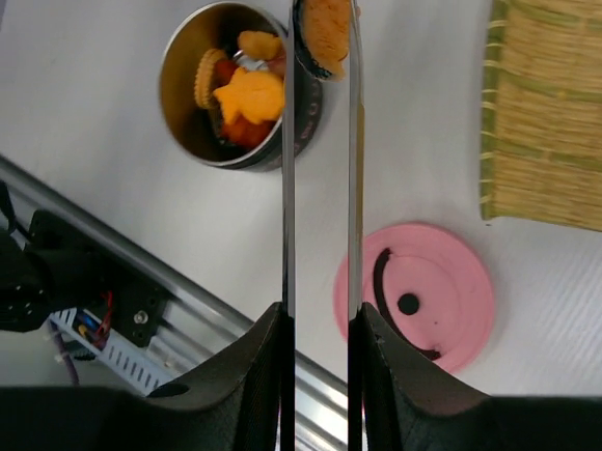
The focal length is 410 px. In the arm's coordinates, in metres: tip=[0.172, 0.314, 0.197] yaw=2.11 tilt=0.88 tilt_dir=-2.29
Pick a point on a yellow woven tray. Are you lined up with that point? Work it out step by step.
Yellow woven tray: pixel (573, 93)
Spot straight below the gripper: (403, 269)
Offset right in the picture ~ 0.110 m
Offset up in the picture ~ 0.120 m
Picture right, in the arm's axes = (cos(yaw), sin(yaw)) = (cos(2.11), sin(2.11)) = (-0.513, 0.858)
Picture up, in the arm's axes = (-sin(yaw), cos(yaw)) = (-0.858, -0.513)
Move = offset right * picture right + offset up * picture up = 0.110 * (-0.513, 0.858) + 0.120 * (-0.858, -0.513) = (-0.159, 0.033) m
Target = tip + move = (0.172, 0.314) + (-0.159, 0.033) = (0.013, 0.347) m
Distance to move = sqrt((-0.159)**2 + 0.033**2) = 0.162 m
Lined up (within 0.02 m)? 0.162 >= 0.02, so no
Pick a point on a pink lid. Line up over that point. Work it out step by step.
Pink lid: pixel (437, 294)
Spot straight below the gripper: (403, 269)
Offset right in the picture ~ 0.025 m
Offset up in the picture ~ -0.017 m
Picture right, in the arm's axes = (cos(yaw), sin(yaw)) = (cos(2.11), sin(2.11)) = (-0.513, 0.858)
Picture up, in the arm's axes = (-sin(yaw), cos(yaw)) = (-0.858, -0.513)
Move = offset right * picture right + offset up * picture up = 0.025 * (-0.513, 0.858) + (-0.017) * (-0.858, -0.513) = (0.002, 0.030) m
Target = tip + move = (0.172, 0.314) + (0.002, 0.030) = (0.174, 0.344) m
Distance to move = sqrt(0.002**2 + 0.030**2) = 0.030 m
Lined up before the move (within 0.02 m)? 0.030 >= 0.02, so no
